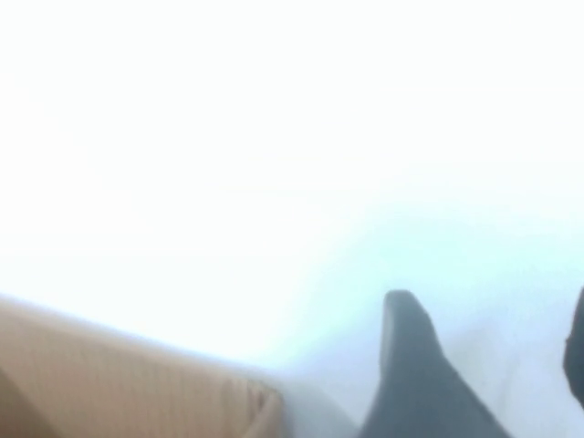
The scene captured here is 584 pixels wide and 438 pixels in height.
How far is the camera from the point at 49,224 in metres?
0.283

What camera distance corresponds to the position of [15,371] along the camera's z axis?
0.950 feet

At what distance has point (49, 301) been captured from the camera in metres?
0.297

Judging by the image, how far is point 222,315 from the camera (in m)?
0.256

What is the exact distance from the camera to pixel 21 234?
0.968 ft

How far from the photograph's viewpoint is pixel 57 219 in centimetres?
28.0

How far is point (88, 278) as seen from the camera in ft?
0.929
